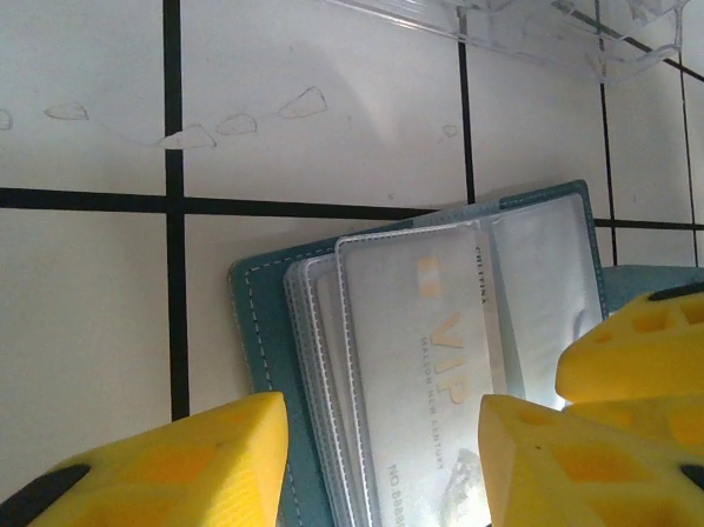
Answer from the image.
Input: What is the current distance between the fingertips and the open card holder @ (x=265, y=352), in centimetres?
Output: 3.5 centimeters
